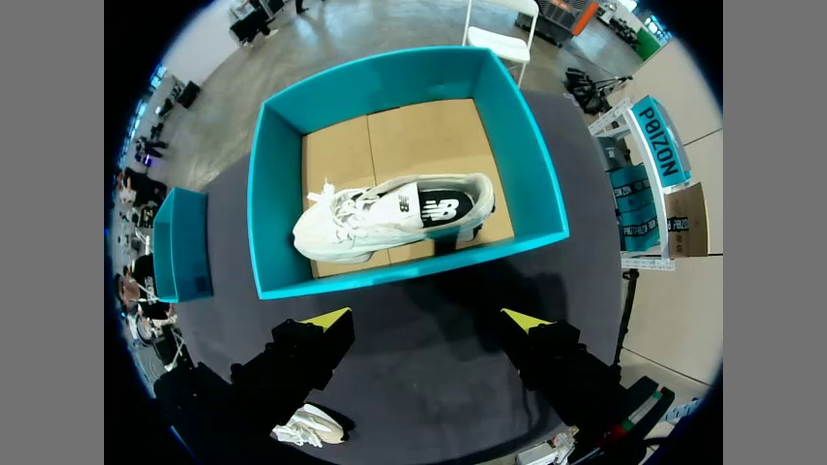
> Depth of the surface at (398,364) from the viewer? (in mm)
roughly 313 millimetres
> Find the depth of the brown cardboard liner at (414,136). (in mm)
roughly 326 millimetres
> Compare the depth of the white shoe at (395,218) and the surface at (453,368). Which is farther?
the surface at (453,368)
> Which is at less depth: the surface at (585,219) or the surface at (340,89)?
the surface at (340,89)
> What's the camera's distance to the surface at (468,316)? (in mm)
roughly 320 millimetres
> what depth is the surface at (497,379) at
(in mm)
roughly 313 millimetres
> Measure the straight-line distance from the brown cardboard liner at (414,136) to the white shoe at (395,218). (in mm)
roughly 193 millimetres
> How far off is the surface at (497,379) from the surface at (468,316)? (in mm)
roughly 164 millimetres
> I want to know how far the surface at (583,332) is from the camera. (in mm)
roughly 320 millimetres
